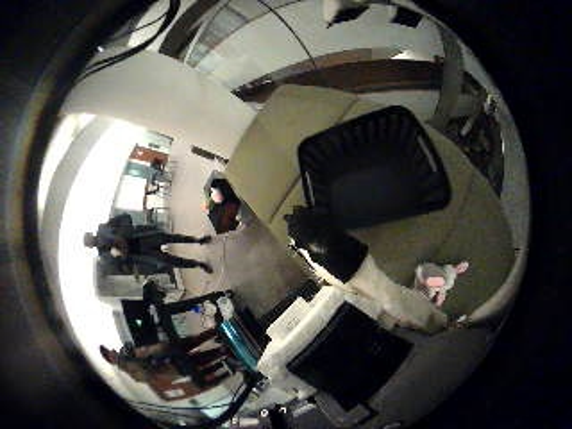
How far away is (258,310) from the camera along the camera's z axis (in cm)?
116.1

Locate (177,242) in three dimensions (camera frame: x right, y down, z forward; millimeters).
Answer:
(-1390, 401, 1449)

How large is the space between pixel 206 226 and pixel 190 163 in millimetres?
2246

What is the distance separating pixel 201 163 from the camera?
2.508 metres

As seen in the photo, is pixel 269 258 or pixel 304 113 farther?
pixel 269 258

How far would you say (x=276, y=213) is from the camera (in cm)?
61.2

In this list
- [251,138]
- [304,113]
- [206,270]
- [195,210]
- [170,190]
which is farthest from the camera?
[170,190]

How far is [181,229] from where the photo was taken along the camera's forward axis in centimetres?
270.3

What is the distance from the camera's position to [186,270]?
2291 mm

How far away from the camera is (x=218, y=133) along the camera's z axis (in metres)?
0.883

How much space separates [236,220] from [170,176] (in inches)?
218.17

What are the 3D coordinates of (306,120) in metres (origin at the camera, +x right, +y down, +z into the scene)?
(0.107, -0.438, 0.569)

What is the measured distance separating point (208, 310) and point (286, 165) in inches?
59.20

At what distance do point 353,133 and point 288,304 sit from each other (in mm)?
829

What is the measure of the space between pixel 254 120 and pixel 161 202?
19.278 feet

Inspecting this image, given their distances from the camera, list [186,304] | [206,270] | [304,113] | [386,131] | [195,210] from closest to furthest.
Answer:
1. [386,131]
2. [304,113]
3. [186,304]
4. [206,270]
5. [195,210]

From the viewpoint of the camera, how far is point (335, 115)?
49.2 centimetres

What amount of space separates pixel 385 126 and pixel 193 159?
380.0 centimetres

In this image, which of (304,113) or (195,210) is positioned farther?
(195,210)

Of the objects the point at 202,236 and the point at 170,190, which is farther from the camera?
the point at 170,190

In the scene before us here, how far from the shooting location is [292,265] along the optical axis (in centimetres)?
103.5

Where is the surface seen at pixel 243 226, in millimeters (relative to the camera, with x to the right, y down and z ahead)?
(-429, 156, 1400)

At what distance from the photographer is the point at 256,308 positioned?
3.855ft
